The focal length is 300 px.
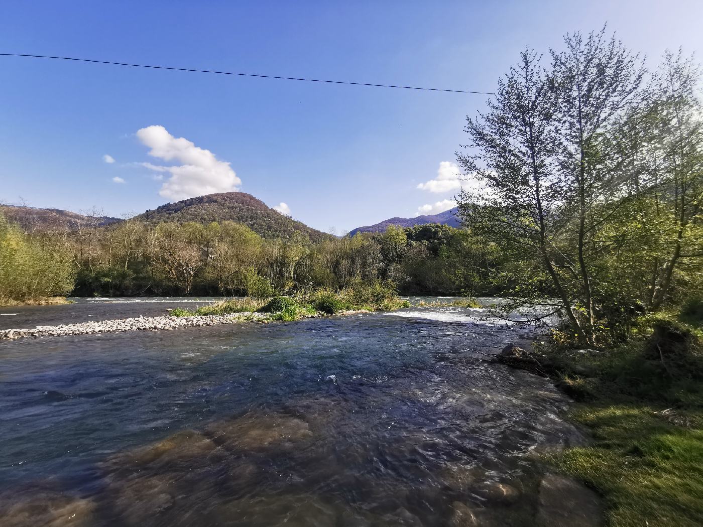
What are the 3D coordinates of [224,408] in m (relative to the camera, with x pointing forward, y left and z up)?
(5.86, 2.44, -2.80)

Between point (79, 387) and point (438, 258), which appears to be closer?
point (79, 387)

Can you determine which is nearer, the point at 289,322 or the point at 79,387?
the point at 79,387

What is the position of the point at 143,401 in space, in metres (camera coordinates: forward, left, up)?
(6.19, 4.24, -2.82)

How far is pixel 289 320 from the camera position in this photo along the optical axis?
61.4 feet

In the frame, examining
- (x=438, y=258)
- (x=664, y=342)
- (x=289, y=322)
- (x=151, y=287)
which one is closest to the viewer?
(x=664, y=342)

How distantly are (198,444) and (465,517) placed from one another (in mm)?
3741

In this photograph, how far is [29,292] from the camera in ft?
81.1

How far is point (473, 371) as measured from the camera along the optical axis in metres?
8.33

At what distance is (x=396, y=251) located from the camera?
169ft

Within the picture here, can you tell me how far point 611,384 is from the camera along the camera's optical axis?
19.7ft

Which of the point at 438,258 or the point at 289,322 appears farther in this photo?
the point at 438,258

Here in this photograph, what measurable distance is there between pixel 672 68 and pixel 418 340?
36.6 ft

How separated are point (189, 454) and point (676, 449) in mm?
6027

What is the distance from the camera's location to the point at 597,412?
17.0 feet

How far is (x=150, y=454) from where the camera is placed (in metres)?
4.27

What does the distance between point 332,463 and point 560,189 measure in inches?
324

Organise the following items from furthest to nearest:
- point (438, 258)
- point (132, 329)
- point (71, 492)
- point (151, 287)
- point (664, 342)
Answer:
point (438, 258)
point (151, 287)
point (132, 329)
point (664, 342)
point (71, 492)

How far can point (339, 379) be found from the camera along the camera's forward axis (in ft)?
25.6

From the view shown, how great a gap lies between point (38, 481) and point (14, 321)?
18.6 m

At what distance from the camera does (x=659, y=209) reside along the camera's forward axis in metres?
7.77

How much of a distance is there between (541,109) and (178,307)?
84.6 feet

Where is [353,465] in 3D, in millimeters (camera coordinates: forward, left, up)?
(4074, -30, -2703)
